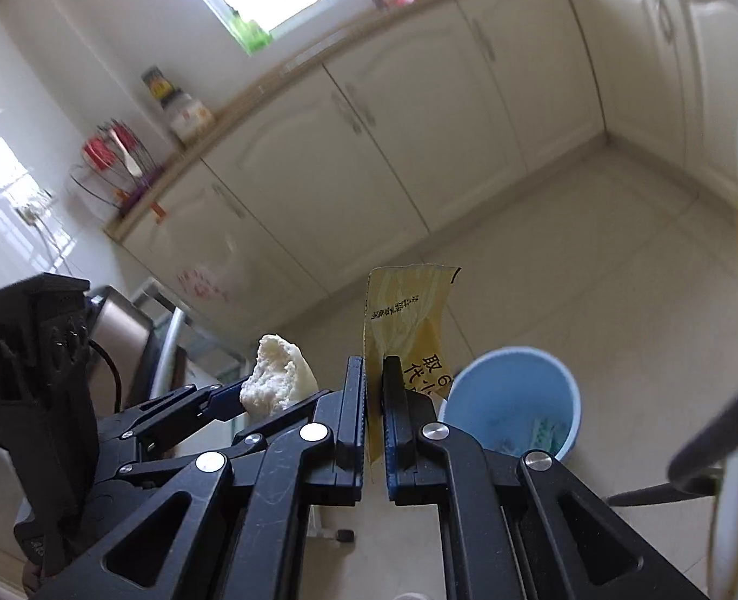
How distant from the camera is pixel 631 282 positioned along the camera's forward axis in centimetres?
69.2

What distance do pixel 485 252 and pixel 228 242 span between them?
2.730 ft

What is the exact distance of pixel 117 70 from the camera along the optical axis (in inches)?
33.11

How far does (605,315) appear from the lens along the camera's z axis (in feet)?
2.289

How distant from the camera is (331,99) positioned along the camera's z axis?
0.757m

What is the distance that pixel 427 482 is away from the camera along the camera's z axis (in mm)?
67

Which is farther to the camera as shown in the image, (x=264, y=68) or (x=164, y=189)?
(x=264, y=68)

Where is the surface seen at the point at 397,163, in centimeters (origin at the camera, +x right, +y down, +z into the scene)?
(8.3, -39.9, 91.9)

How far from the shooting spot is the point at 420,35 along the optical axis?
665mm

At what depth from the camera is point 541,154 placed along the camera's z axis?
968 mm

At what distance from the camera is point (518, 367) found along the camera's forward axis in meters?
0.528

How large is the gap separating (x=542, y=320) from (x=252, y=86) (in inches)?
53.64

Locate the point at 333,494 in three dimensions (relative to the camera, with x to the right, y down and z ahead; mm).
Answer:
(-8, 44, 67)

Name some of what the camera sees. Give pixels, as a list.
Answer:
- yellow wrapper [408, 328]

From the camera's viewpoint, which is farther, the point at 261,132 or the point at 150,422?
the point at 261,132

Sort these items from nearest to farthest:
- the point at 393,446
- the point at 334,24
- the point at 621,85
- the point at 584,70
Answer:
the point at 393,446 < the point at 621,85 < the point at 584,70 < the point at 334,24

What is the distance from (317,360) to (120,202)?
2.992 feet

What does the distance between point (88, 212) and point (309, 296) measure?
88.1 centimetres
